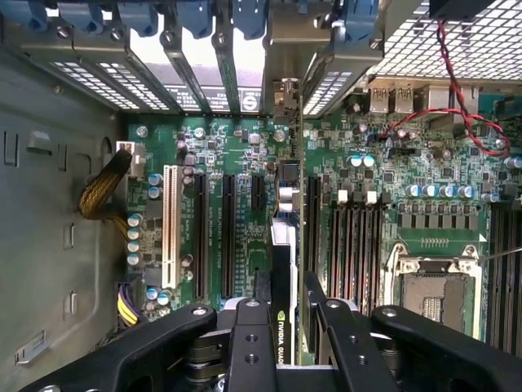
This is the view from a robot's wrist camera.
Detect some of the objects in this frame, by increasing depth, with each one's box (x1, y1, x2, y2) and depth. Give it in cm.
1. blue plastic latch: [58, 2, 104, 34], 11.3 cm
2. blue plastic latch: [176, 0, 213, 39], 11.3 cm
3. blue plastic latch: [232, 0, 268, 40], 11.4 cm
4. blue plastic latch: [342, 0, 378, 42], 11.4 cm
5. blue plastic latch: [118, 2, 158, 37], 11.5 cm
6. metal slot cover: [15, 331, 48, 365], 14.3 cm
7. black yellow cable bundle: [79, 149, 132, 237], 16.8 cm
8. black yellow cable bundle: [117, 285, 140, 327], 19.8 cm
9. green motherboard: [127, 112, 515, 338], 23.5 cm

